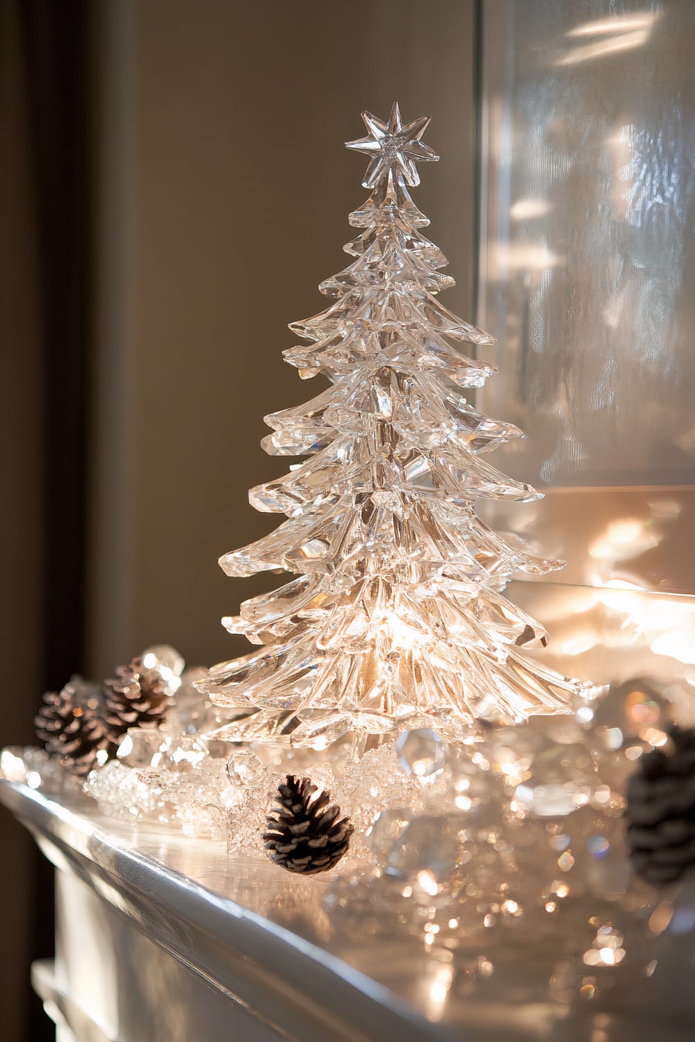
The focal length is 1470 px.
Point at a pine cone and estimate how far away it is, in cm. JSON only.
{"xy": [73, 724], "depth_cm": 84.2}
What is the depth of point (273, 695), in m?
0.732
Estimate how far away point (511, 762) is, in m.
0.601
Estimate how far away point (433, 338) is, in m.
0.749
